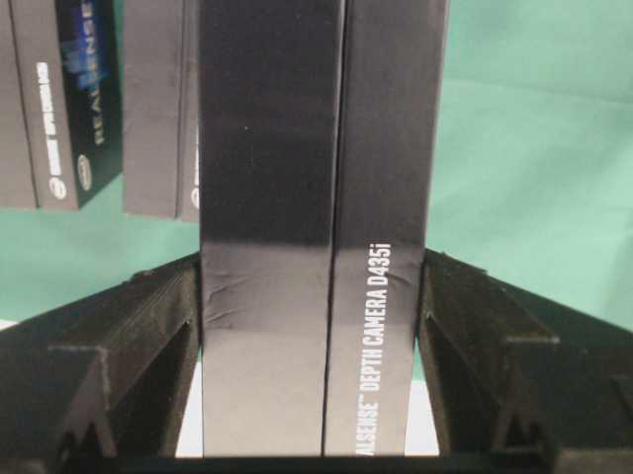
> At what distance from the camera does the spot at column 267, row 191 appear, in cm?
13.6 centimetres
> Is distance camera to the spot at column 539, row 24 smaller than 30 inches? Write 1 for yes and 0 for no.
1
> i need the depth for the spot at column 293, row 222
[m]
0.139 metres
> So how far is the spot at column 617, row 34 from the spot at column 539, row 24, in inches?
1.9 inches
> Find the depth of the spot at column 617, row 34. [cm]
40.0 centimetres
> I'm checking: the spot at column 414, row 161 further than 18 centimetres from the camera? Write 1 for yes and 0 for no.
0
